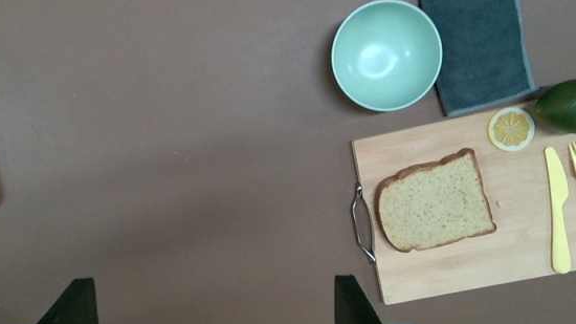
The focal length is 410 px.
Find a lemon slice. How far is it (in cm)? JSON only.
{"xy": [511, 125], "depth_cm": 52.9}
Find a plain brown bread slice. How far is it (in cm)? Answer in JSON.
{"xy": [433, 206], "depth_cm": 52.7}
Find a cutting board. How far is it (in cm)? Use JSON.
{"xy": [511, 254], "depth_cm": 54.8}
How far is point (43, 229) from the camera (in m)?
0.585
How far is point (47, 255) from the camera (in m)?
0.589
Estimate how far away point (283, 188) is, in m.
0.563
